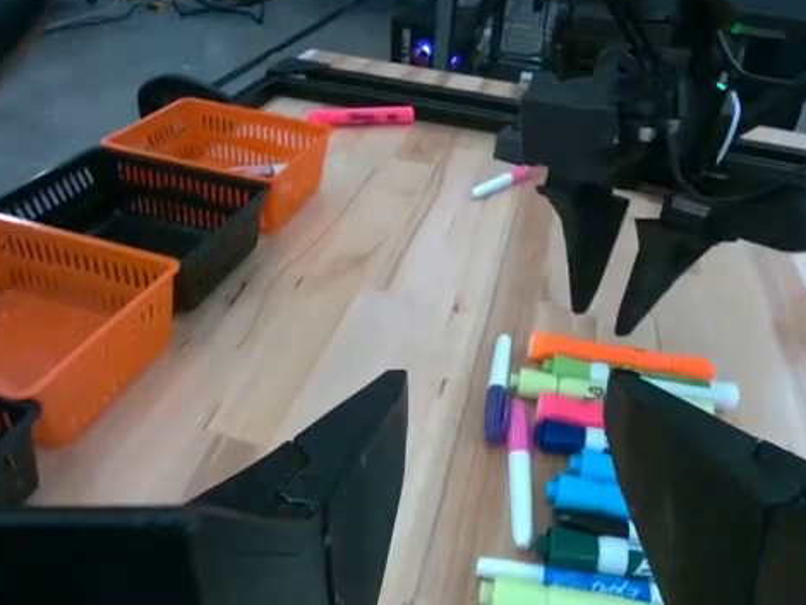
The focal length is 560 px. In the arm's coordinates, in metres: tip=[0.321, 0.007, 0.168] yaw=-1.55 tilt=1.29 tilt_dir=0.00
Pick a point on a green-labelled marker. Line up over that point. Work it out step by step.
Green-labelled marker: pixel (577, 551)
Where the gripper would land: below the image
Gap right in the image ≈ 0.053 m
Gap up in the image ≈ 0.063 m
Image right, in the arm's axes = (cos(yaw), sin(yaw)) = (cos(-1.55), sin(-1.55)) = (0.021, -1.000)
Image up, in the arm's axes = (-sin(yaw), cos(yaw)) = (1.000, 0.021)
Move = gap right * image right + gap up * image up = 0.053 * (0.021, -1.000) + 0.063 * (1.000, 0.021) = (0.064, -0.052) m
New position = tip + move = (0.321, 0.007) + (0.064, -0.052) = (0.385, -0.045) m
Distance to move = sqrt(0.064^2 + (-0.052)^2) = 0.082 m
Lined up already (within 0.02 m)? 0.082 >= 0.02, so no
